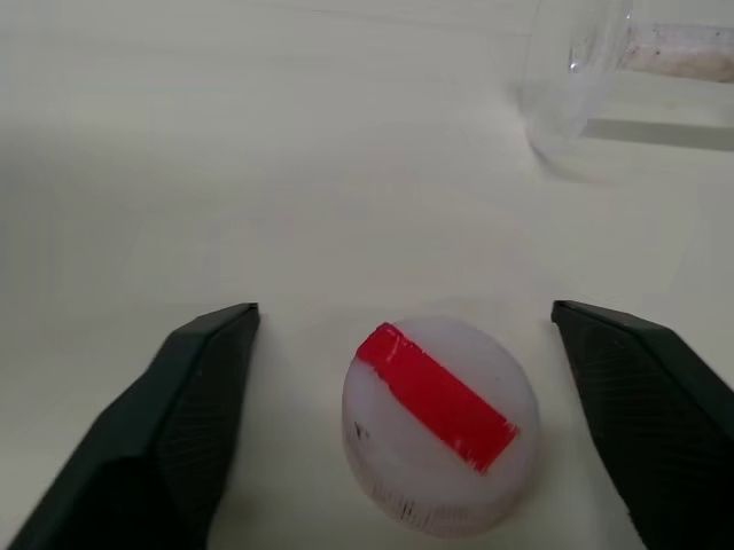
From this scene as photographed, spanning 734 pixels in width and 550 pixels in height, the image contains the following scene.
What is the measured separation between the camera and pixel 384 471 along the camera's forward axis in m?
0.078

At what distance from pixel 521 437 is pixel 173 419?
0.191 feet

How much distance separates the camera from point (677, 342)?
0.233ft

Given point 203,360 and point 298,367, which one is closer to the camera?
point 203,360

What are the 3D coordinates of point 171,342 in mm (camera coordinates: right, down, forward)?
(-30, 11, 72)

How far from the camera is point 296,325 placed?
10.9 centimetres

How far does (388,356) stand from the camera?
84mm

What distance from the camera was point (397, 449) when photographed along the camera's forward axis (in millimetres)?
79

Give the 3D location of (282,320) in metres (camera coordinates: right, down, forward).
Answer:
(-0.019, 0.011, 0.109)

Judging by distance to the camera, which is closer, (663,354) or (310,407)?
(663,354)

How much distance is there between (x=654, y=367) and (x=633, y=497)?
2.1 centimetres

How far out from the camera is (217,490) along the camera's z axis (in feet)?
0.236

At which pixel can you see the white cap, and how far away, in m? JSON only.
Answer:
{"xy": [440, 424], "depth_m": 0.079}

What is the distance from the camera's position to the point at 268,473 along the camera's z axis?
87mm

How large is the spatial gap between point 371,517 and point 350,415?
20 millimetres

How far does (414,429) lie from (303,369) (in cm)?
3.2

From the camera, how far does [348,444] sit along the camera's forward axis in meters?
0.084
